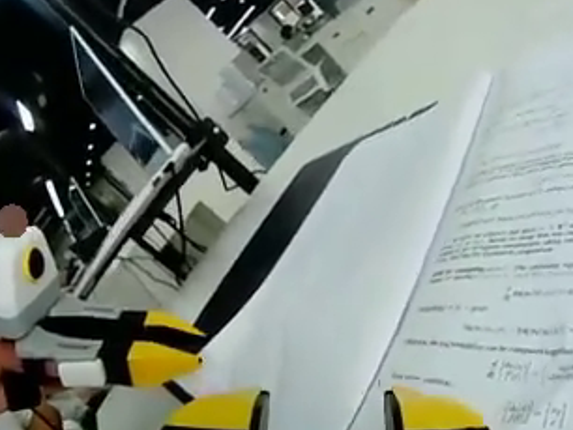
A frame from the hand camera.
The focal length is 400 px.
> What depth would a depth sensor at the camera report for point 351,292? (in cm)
22.2
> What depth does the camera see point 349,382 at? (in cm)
16.8
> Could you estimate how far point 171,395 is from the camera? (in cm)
31.6
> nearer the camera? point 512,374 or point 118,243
point 512,374
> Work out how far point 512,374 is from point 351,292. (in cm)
12.1
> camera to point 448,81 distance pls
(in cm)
35.7
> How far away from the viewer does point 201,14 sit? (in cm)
447.2
